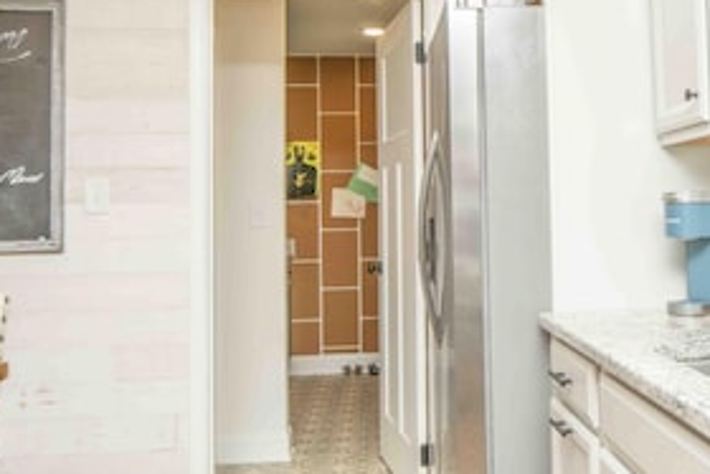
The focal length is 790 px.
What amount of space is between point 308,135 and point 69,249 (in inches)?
130

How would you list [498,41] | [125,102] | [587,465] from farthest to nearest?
[125,102]
[498,41]
[587,465]

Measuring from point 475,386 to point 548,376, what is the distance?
19cm

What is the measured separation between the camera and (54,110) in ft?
9.81

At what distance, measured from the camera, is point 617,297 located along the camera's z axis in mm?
2086

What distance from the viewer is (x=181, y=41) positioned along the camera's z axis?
3.00m

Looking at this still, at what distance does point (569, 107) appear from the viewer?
81.1 inches

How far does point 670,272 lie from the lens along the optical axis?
6.88 ft

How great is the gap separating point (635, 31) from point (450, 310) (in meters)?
0.94

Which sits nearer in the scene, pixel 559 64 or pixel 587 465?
pixel 587 465

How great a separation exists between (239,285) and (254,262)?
0.13 m

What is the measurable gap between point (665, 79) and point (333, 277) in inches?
173

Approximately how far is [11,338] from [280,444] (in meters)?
1.37

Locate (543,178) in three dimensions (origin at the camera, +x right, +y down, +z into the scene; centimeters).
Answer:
(51, -16, 205)

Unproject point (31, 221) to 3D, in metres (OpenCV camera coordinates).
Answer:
(-1.12, -0.07, 3.01)

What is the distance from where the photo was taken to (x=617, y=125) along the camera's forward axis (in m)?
2.08

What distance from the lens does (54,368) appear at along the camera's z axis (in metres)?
3.03

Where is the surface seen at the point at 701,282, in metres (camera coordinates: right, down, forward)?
(0.92, 0.12, 1.99)

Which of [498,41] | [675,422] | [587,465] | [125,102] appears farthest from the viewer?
[125,102]

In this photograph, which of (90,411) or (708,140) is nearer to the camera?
(708,140)

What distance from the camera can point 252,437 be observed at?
152 inches

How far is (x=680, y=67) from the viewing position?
6.16 ft

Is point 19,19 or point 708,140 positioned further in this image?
point 19,19
